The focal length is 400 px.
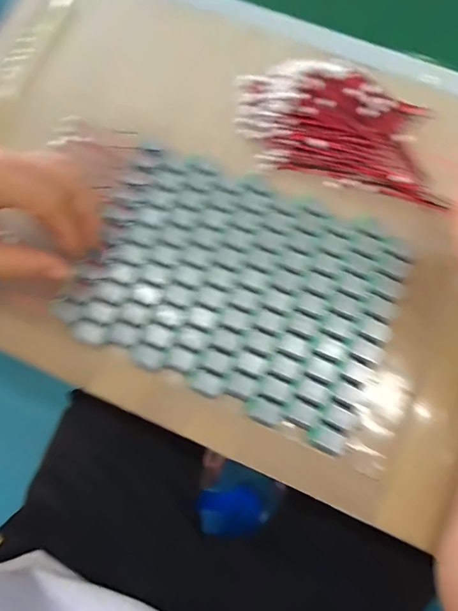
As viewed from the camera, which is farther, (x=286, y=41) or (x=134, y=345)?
(x=286, y=41)

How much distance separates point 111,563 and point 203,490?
0.145m

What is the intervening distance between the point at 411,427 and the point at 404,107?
29.7 cm

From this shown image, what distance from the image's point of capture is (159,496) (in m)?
0.554

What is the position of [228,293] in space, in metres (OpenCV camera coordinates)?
(0.000, -0.010, 0.351)

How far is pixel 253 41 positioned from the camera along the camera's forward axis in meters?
0.431

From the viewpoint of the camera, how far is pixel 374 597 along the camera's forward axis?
453 millimetres

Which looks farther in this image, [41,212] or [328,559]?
[328,559]

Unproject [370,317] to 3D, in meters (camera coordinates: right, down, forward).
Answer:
(0.120, 0.011, 0.341)

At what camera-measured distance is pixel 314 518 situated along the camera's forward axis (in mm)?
521

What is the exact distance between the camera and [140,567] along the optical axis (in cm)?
52.6

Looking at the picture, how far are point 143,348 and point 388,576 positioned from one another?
38.6cm

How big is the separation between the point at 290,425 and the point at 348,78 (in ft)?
1.091

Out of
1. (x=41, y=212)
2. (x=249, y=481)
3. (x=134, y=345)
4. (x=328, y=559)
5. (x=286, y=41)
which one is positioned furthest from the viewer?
(x=249, y=481)

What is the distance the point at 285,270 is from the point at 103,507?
41.0cm

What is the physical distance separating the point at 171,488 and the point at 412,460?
1.153 feet

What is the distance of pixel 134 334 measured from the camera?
1.135 ft

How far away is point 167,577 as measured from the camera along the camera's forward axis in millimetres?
525

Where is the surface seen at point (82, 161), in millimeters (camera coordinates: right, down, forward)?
(-137, -134, 376)

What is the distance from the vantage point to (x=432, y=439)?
324mm

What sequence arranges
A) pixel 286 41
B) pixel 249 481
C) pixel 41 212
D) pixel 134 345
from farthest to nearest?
pixel 249 481
pixel 286 41
pixel 134 345
pixel 41 212

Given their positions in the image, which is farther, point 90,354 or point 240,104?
point 240,104

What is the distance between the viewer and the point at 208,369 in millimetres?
335
